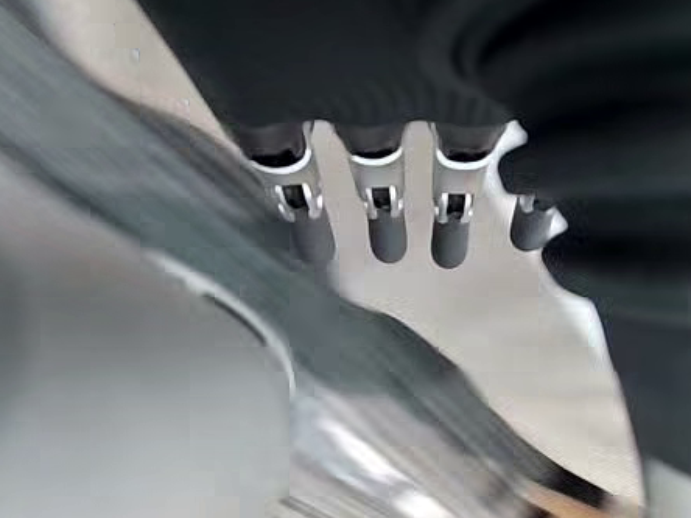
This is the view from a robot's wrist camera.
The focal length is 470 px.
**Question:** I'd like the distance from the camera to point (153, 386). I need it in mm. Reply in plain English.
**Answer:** Relative to the camera, point (153, 386) sits at a depth of 203 mm.

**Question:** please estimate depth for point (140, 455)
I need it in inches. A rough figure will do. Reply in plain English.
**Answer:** Measured from the camera, point (140, 455) is 7 in away.

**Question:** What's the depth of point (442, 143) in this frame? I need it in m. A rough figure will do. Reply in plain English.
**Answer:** The depth of point (442, 143) is 0.12 m.

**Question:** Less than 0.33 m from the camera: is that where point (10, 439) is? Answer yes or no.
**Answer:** yes

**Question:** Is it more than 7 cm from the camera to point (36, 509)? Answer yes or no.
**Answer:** yes

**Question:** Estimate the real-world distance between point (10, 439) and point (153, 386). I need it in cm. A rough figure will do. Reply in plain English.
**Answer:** The distance separating point (10, 439) and point (153, 386) is roughly 5 cm.

